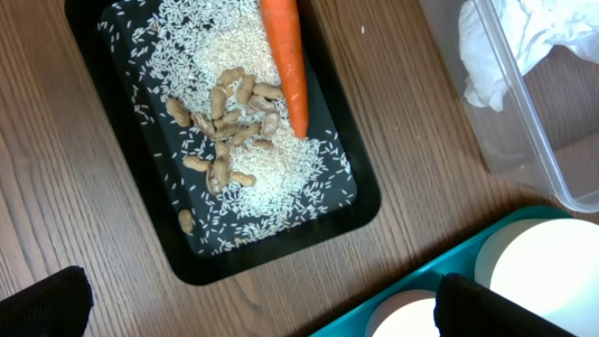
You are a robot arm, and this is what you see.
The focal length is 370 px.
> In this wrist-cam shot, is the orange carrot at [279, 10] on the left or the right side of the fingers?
Right.
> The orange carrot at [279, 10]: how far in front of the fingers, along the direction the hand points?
24.7 cm.
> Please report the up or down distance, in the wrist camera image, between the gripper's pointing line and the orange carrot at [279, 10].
Up by 5.0 cm.
